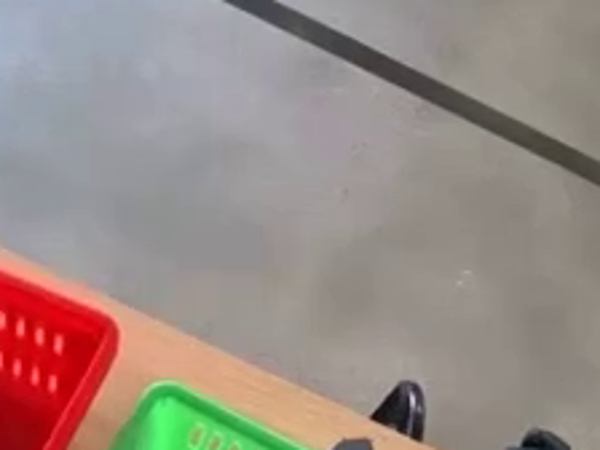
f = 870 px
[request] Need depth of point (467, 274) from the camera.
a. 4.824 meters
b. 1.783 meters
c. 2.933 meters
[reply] b.
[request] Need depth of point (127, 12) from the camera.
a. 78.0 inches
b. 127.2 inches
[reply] a.
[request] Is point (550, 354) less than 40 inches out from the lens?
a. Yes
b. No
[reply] b.
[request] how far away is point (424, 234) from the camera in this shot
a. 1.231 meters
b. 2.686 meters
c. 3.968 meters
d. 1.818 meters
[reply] d.
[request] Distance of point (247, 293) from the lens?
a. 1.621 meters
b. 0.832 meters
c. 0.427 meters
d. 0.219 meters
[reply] a.
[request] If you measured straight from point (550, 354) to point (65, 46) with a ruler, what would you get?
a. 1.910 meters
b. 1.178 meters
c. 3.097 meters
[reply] b.
